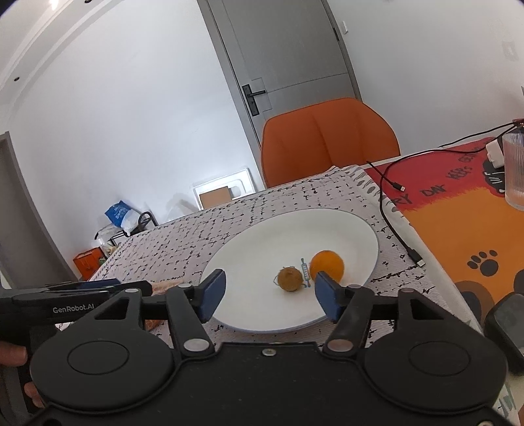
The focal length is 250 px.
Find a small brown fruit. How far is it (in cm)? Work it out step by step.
Location: (290, 278)
Edges: (277, 279), (303, 279)
Span in pixels = 303 - 277 = 26 px
Real span ≈ 2.7 cm
Depth = focal length · real span / span in pixels = 250 · 2.7 / 26 = 26.0 cm
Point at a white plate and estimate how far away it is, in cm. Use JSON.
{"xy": [277, 236], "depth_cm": 33.9}
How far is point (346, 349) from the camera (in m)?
0.054
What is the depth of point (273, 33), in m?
1.349
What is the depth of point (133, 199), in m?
1.895
